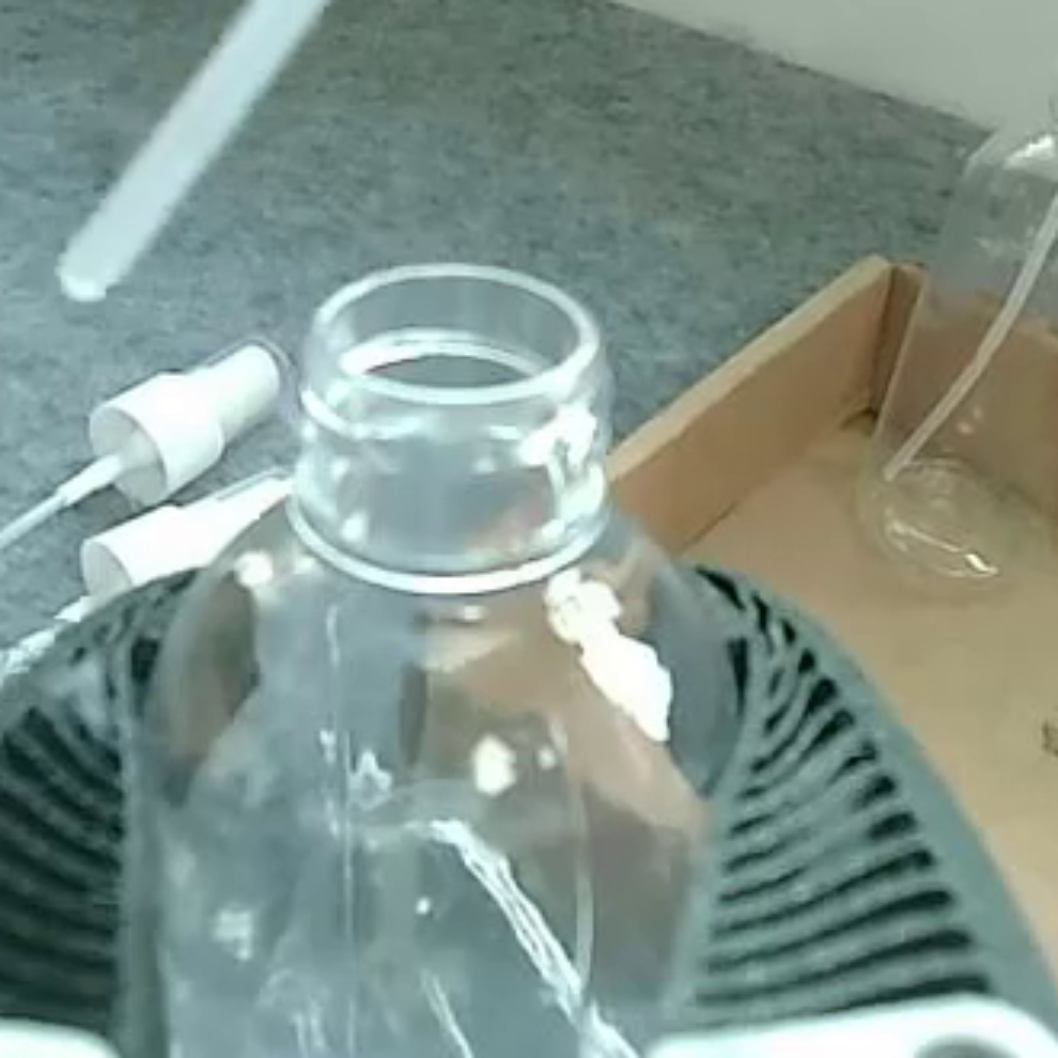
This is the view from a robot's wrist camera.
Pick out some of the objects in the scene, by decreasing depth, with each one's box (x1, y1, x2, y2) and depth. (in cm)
white spray nozzle: [90, 343, 285, 503], 28.9 cm
white spray nozzle: [80, 471, 289, 603], 26.0 cm

